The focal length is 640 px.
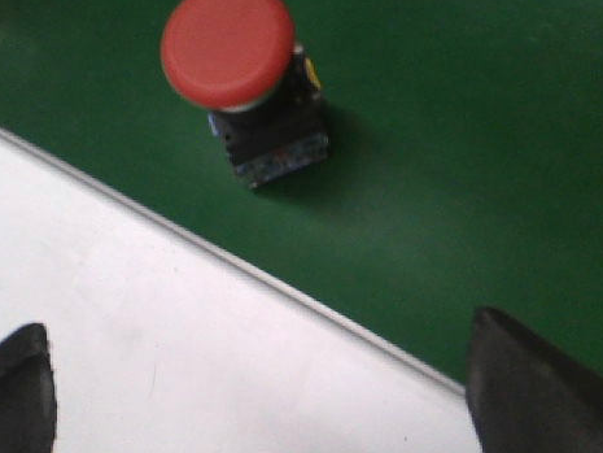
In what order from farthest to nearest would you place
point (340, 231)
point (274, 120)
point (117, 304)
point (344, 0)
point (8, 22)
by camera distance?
point (117, 304)
point (8, 22)
point (344, 0)
point (340, 231)
point (274, 120)

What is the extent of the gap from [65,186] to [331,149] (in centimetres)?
16.0

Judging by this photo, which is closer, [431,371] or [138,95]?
[431,371]

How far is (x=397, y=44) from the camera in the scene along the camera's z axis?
0.798 ft

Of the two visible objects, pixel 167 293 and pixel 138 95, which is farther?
pixel 167 293

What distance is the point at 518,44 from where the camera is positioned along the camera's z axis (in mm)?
236

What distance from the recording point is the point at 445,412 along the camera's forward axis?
0.896ft

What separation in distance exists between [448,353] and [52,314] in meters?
0.193

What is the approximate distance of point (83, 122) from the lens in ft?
0.839

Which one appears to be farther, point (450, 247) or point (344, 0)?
point (344, 0)

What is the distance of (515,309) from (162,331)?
0.522 ft

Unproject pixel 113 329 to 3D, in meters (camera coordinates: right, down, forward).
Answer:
(-0.089, 0.049, 0.302)

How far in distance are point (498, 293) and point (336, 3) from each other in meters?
0.126

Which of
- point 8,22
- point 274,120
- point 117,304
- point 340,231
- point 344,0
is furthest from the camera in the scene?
point 117,304

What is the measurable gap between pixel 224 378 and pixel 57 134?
0.423ft

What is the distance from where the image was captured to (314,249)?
9.01 inches

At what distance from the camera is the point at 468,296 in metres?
0.218

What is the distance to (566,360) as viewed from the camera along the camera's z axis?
0.310 feet

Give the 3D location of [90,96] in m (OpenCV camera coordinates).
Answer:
(-0.088, -0.054, 0.259)

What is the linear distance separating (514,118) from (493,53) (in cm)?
2.6

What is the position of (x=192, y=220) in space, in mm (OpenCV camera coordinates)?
(-41, -2, 238)

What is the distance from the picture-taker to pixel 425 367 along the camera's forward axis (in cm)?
22.0

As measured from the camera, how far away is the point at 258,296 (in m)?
0.297
